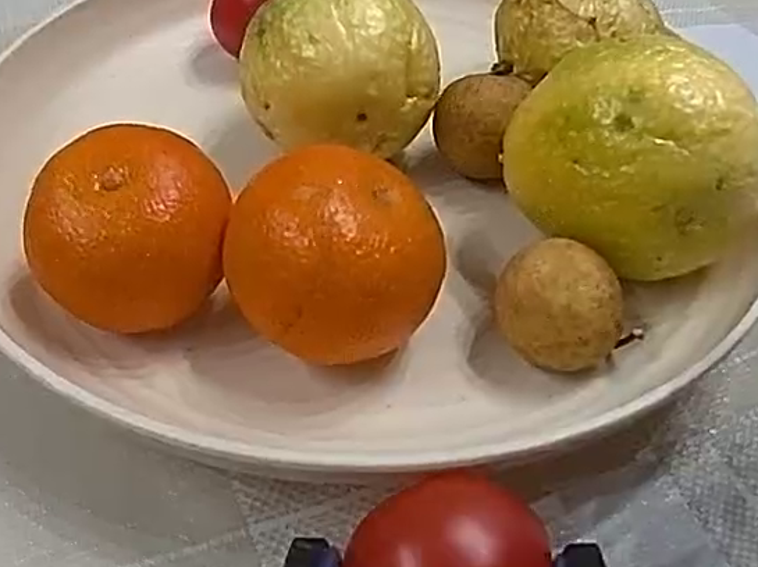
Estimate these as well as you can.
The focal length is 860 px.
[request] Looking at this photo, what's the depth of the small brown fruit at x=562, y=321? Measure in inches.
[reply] 7.4 in
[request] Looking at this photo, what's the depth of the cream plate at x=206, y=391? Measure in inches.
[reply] 7.3 in
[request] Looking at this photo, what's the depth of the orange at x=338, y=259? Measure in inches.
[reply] 6.6 in
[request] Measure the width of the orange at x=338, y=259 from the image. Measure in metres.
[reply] 0.047 m
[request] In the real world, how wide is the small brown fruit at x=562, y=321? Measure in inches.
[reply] 1.1 in
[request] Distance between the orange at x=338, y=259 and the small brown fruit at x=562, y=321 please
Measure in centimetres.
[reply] 5.2 cm
